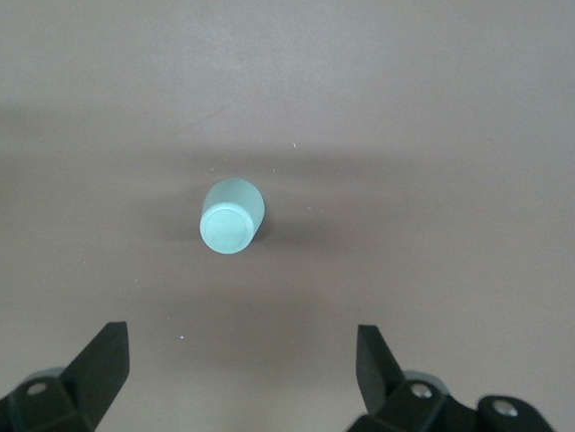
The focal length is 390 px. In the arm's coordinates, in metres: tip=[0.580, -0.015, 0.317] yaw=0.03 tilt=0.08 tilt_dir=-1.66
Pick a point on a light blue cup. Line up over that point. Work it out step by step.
Light blue cup: pixel (233, 205)
Going straight down, the gripper lands at: (263, 189)
Gap right in the picture ≈ -0.029 m
Gap up in the picture ≈ 0.000 m
Picture right, in the arm's axes = (cos(yaw), sin(yaw)) = (cos(0.03), sin(0.03)) = (1.000, 0.030)
Picture up, in the arm's axes = (-sin(yaw), cos(yaw)) = (-0.030, 1.000)
Move = gap right × picture right + gap up × picture up = -0.029 × (1.000, 0.030) + 0.000 × (-0.030, 1.000) = (-0.029, -0.001) m
Goal = tip + move = (0.580, -0.015) + (-0.029, -0.001) = (0.551, -0.016) m
Distance to move = √((-0.029)² + (-0.001)²) = 0.029 m
Lined up to begin with (within 0.02 m)? 0.029 ≥ 0.02, so no
